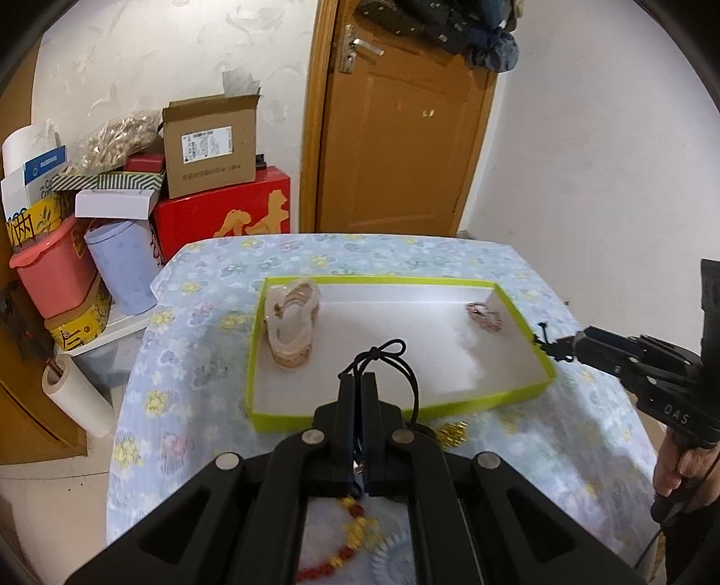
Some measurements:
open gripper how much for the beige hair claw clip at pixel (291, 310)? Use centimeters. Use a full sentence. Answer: Width-wise, the beige hair claw clip at pixel (291, 310) comes in at 4.1 cm.
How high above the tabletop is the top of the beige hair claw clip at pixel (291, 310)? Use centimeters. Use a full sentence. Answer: Measured up from the tabletop, the highest point of the beige hair claw clip at pixel (291, 310) is at 3.8 cm.
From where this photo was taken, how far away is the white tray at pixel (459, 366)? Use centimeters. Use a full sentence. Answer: The white tray at pixel (459, 366) sits 25.4 cm from the camera.
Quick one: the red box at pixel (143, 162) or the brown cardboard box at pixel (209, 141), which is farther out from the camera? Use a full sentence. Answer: Ranking the brown cardboard box at pixel (209, 141) and the red box at pixel (143, 162) by depth, the farther comes out as the brown cardboard box.
